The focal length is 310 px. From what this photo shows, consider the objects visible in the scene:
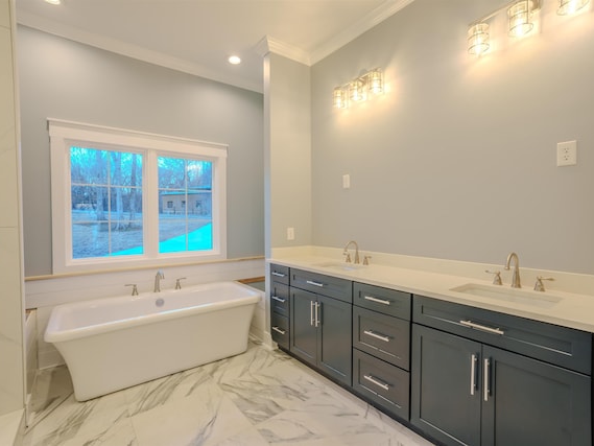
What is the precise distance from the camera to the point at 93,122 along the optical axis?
9.56ft

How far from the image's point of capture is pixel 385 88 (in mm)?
2494

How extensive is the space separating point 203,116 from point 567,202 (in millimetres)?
3377

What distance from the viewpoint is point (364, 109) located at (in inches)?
105

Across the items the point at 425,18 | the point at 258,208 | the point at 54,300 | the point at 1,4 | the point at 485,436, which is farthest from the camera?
the point at 258,208

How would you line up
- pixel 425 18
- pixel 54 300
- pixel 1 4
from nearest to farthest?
pixel 1 4
pixel 425 18
pixel 54 300

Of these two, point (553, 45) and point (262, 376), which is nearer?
point (553, 45)

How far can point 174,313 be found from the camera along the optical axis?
2.46 meters

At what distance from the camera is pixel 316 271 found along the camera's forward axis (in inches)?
93.7

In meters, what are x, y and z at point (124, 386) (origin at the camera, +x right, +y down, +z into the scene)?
(-1.27, 1.21, 2.30)

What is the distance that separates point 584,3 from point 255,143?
313 centimetres

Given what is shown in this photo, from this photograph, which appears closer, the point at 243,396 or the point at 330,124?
the point at 243,396

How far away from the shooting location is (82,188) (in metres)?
2.99

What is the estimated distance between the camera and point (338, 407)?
2058mm

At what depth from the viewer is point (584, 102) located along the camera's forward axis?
1499 millimetres

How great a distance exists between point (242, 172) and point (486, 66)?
273 centimetres

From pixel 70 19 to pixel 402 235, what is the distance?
3.30 m

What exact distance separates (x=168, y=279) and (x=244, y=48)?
8.20ft

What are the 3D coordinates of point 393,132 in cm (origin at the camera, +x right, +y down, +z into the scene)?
(78, -73, 244)

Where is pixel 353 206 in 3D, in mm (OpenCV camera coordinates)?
(517, -152, 2775)

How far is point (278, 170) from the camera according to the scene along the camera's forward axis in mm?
2990

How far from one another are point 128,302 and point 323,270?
1.89 metres

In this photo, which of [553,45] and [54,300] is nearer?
[553,45]
